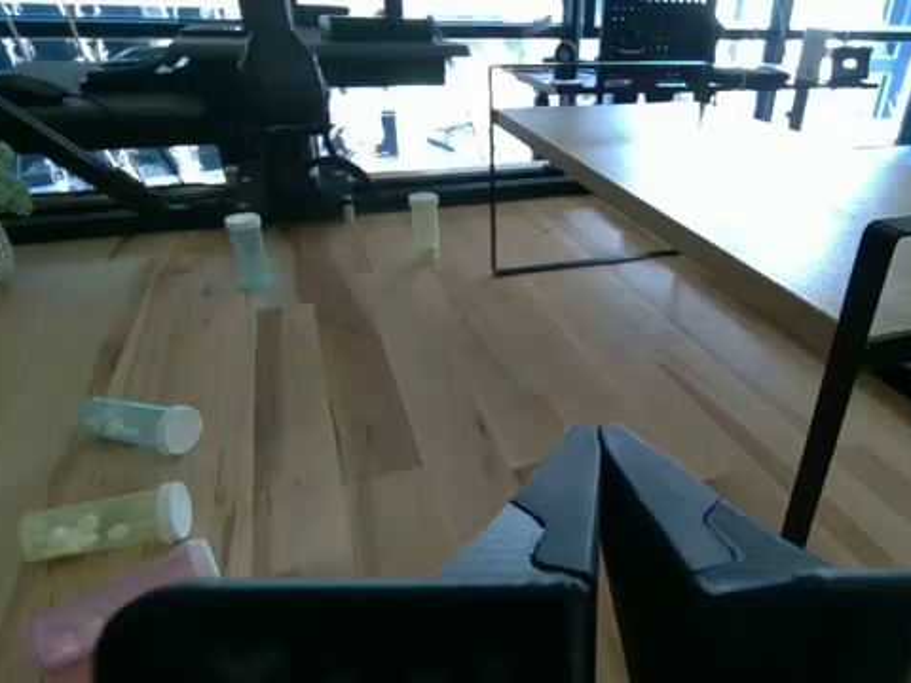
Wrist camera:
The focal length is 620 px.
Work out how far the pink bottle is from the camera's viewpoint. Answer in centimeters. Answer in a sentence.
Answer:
That's 25.0 cm.
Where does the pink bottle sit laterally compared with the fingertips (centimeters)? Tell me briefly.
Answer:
Probably 20.9 cm to the left.
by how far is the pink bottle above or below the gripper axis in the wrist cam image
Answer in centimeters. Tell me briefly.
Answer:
14.2 cm down.
